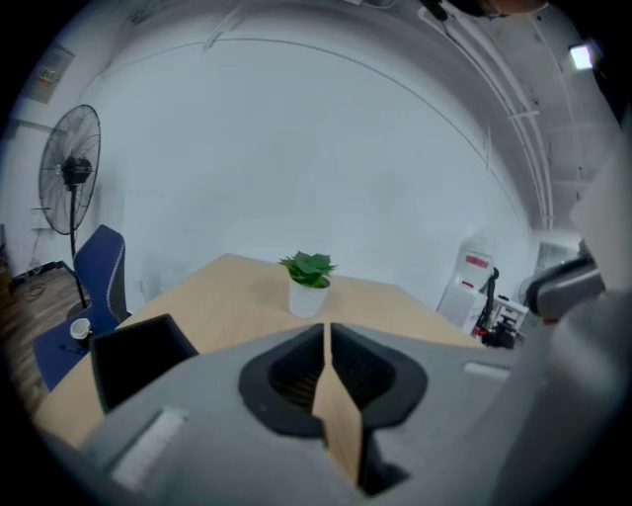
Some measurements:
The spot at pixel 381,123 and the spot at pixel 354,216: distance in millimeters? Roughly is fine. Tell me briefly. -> I'd say 605 millimetres.
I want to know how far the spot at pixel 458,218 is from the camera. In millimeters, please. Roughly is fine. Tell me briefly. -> Roughly 923 millimetres.
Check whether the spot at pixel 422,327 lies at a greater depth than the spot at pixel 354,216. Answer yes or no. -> no
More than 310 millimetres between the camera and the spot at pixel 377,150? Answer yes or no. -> yes
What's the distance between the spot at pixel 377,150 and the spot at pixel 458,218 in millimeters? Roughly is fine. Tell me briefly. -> Around 862 millimetres, point to point.
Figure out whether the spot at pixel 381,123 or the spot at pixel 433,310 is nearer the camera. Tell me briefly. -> It's the spot at pixel 433,310.
